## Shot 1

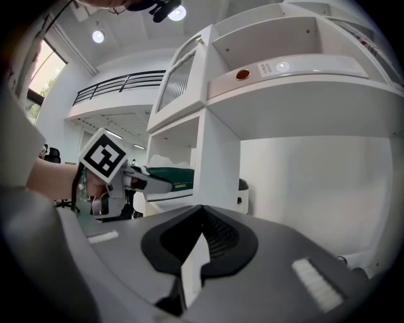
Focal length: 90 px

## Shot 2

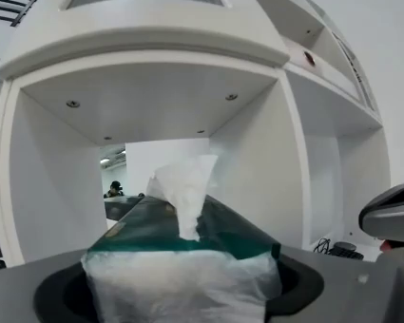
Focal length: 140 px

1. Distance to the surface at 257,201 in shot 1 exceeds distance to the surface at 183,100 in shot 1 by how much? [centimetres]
About 71.2 cm
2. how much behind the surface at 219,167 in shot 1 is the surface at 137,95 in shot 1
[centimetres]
About 157.5 cm
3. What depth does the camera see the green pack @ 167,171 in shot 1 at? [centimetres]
About 21.8 cm
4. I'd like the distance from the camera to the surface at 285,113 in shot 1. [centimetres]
About 15.3 cm
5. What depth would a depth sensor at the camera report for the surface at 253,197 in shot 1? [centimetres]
About 97.9 cm
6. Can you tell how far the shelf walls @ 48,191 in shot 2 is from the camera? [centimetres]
About 9.5 cm
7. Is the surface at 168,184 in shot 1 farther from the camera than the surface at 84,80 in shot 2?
Yes
